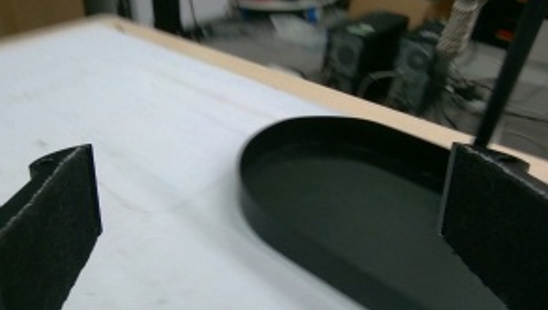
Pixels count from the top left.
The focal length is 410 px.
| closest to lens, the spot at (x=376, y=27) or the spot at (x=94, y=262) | the spot at (x=94, y=262) |
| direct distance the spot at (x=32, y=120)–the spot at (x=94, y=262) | 221 mm |
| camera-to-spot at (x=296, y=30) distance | 2631 mm |
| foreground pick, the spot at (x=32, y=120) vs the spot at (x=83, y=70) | the spot at (x=32, y=120) |
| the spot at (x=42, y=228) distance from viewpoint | 69 mm |
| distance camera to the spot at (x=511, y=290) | 82 mm |
